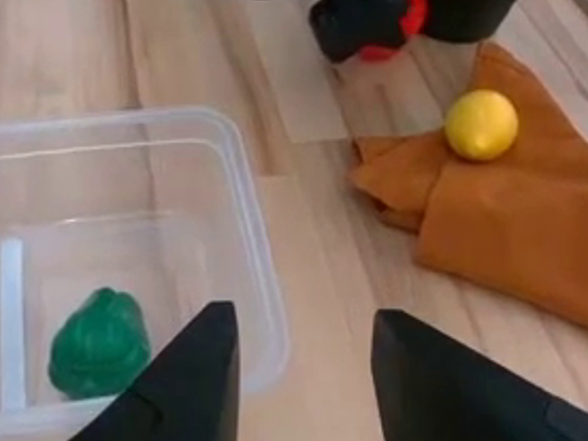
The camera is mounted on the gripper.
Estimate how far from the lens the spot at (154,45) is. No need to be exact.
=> 514 mm
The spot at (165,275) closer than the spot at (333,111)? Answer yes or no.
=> Yes
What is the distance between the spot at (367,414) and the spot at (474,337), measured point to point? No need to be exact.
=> 78 mm
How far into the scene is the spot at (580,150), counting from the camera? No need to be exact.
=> 438 mm
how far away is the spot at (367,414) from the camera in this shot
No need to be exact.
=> 351 mm
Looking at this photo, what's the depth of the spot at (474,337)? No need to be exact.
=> 386 mm
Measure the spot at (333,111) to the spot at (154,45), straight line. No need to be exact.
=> 146 mm
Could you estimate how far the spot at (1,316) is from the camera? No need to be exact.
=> 357 mm
